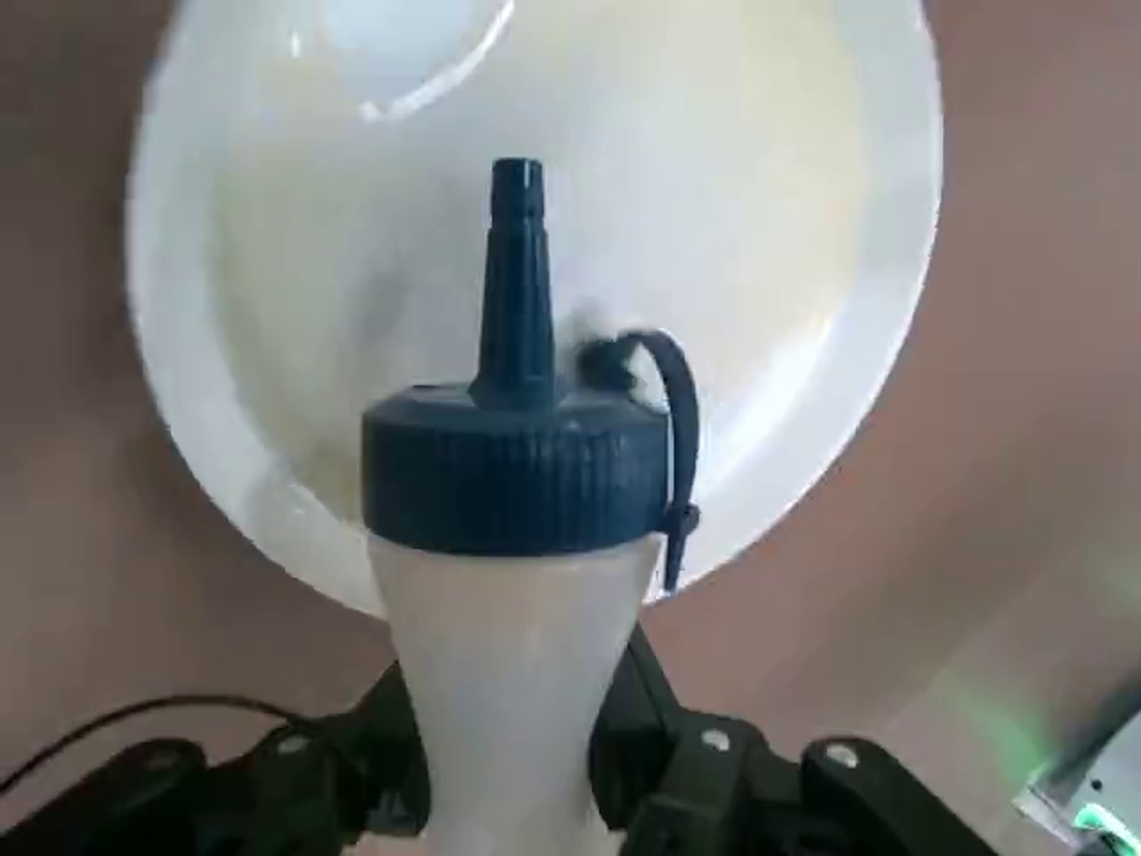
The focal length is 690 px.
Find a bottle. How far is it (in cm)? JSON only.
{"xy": [485, 623], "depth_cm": 10.0}
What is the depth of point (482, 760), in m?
0.107
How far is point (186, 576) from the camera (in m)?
0.166
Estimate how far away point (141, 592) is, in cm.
16.4
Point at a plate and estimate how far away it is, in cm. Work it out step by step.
Position in the image: (738, 150)
Edges: (132, 307), (913, 307)
Apparent size = 913 - 132 = 781 px
Actual size ≈ 18.2 cm
Depth = focal length × actual size / apparent size = 690 × 18.2 / 781 = 16.1 cm
